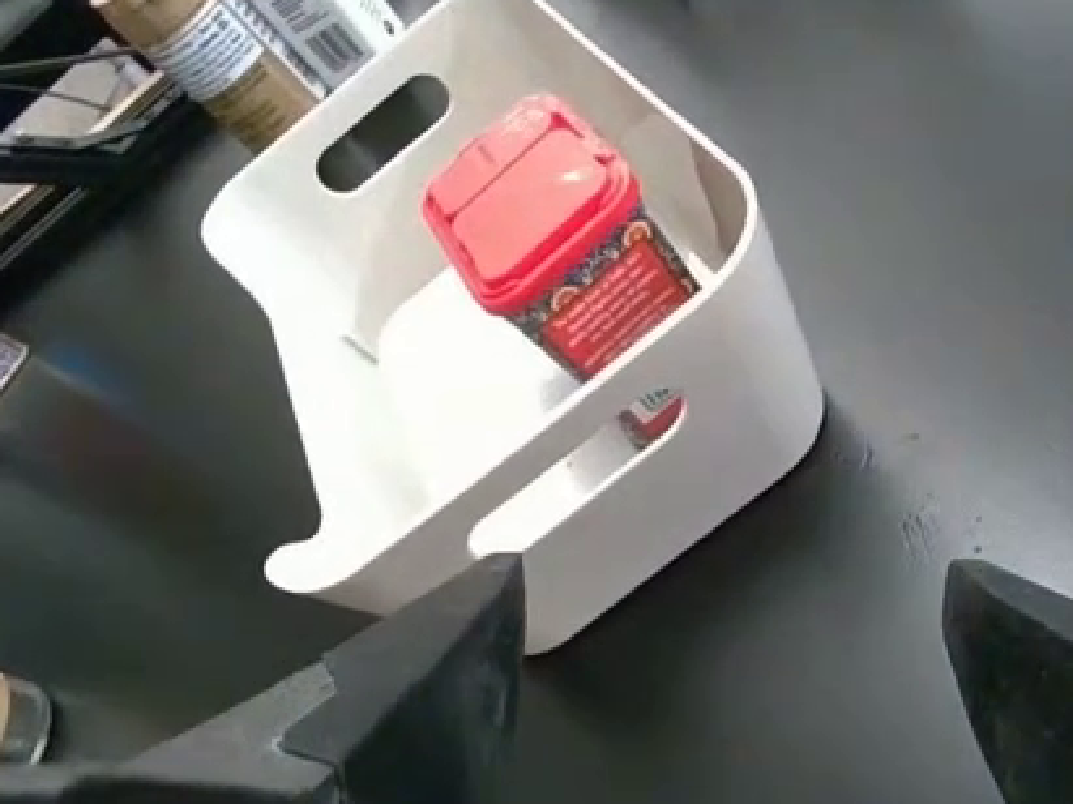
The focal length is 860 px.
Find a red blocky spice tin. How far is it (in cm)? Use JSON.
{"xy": [562, 257], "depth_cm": 19.1}
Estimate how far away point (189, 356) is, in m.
0.42
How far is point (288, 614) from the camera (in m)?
0.30
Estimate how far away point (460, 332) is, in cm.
32.2
